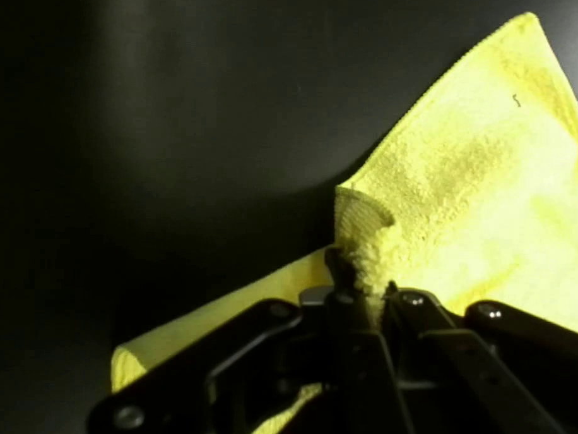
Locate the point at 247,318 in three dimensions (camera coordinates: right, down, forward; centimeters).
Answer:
(-1.1, 2.6, 11.8)

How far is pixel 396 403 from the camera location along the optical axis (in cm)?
8.1

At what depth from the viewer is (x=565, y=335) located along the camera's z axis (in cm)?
11.4

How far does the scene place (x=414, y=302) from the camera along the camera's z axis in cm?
12.8

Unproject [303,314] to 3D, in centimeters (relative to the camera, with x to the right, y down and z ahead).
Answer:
(0.4, 2.7, 12.8)

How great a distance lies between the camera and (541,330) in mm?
115

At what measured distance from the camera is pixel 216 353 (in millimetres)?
103

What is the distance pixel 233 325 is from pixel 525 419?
0.07 meters

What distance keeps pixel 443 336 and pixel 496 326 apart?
0.84 inches

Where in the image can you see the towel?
(507, 194)

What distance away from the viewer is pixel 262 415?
0.12m

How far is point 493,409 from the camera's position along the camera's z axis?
0.08 m

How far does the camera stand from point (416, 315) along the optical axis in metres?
0.12
